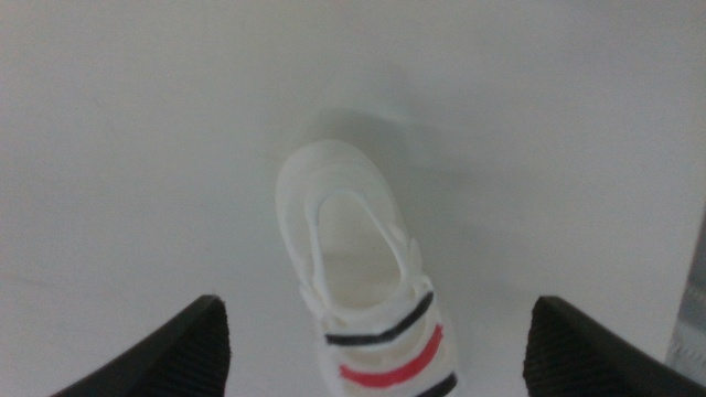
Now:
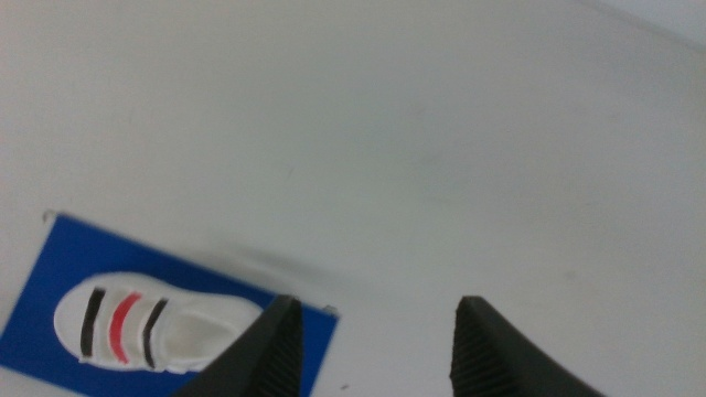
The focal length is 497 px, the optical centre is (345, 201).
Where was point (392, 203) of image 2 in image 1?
out of view
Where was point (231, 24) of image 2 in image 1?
out of view
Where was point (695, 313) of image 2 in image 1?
out of view
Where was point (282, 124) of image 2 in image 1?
out of view
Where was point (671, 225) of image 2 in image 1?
out of view
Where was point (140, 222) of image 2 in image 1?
out of view
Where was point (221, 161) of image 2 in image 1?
out of view
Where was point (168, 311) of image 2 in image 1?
out of view
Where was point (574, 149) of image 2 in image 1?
out of view
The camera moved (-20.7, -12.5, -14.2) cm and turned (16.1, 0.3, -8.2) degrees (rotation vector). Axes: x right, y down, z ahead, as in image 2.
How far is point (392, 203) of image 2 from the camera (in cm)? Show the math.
Same point in image 1: out of view, so can't triangulate
Depth ≈ 35.9 cm
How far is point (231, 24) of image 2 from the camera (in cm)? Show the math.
Same point in image 1: out of view, so can't triangulate
Depth ≈ 37.1 cm
